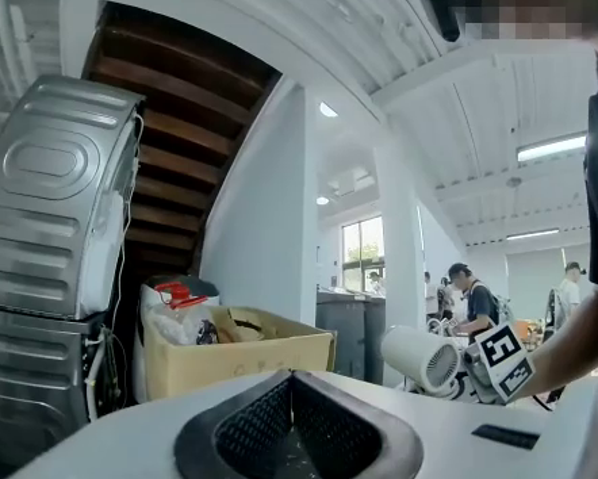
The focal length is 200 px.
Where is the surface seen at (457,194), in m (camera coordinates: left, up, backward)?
(-2.298, 0.725, -2.582)

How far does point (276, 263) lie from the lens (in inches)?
42.68

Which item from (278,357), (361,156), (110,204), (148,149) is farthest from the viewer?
(361,156)

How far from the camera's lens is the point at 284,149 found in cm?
130.5

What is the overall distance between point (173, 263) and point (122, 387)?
5.216 ft

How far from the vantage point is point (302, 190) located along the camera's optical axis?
3.471 ft

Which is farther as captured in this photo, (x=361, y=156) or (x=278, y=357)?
(x=361, y=156)

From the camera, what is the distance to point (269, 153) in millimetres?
1472

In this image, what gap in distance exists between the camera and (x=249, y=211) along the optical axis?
151.8 cm

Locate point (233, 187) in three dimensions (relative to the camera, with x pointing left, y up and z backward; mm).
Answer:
(644, 529, -1973)

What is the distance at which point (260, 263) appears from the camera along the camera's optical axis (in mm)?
1220

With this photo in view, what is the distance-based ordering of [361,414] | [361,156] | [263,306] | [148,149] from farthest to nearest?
[361,156] → [148,149] → [263,306] → [361,414]

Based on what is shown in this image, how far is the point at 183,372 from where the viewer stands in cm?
34.0

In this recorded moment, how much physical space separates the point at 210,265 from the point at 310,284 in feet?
4.88

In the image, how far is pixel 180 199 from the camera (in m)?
1.75

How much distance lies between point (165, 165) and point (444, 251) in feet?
16.94

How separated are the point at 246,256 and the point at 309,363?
0.95 meters

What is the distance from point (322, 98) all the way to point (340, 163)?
1.36 meters

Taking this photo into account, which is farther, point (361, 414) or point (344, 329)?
point (344, 329)

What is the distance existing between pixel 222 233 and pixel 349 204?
232.4 cm

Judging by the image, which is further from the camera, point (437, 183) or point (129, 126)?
point (437, 183)

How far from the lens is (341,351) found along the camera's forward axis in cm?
110.5

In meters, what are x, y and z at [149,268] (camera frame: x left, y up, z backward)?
(1.736, -0.291, -2.021)
